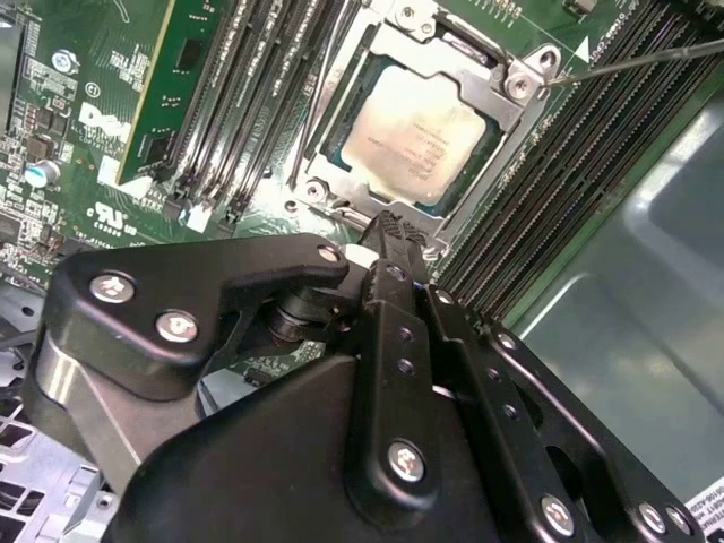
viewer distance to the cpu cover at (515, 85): 15.8 centimetres.
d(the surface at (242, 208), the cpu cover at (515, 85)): 11.3 centimetres.
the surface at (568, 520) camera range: 6.6 centimetres.
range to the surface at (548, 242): 19.1 centimetres.
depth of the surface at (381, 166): 16.9 centimetres.
